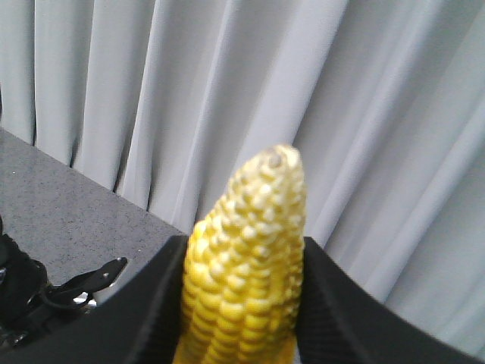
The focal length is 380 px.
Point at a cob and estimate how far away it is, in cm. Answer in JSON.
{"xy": [243, 265], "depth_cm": 8.9}
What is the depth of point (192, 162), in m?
0.688
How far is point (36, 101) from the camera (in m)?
0.829
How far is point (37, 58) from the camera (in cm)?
77.3
